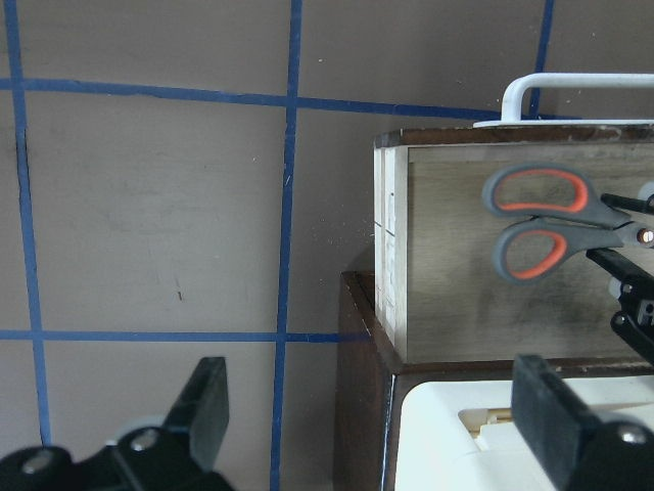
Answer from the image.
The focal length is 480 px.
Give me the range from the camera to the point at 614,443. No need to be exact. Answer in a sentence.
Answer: From where the picture was taken, the point at 614,443 is about 93 mm away.
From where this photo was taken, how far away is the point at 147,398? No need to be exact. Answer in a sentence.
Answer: From the lens, the point at 147,398 is about 494 mm away.
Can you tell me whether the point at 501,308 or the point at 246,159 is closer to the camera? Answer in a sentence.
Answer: Of the two, the point at 501,308 and the point at 246,159, the one nearest the camera is the point at 501,308.
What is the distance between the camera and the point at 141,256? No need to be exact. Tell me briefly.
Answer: The depth of the point at 141,256 is 460 mm.
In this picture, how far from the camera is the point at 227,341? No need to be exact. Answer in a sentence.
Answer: In this image, the depth of the point at 227,341 is roughly 490 mm.
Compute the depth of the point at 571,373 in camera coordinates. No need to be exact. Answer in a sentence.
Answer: The z-distance from the camera to the point at 571,373 is 299 mm.
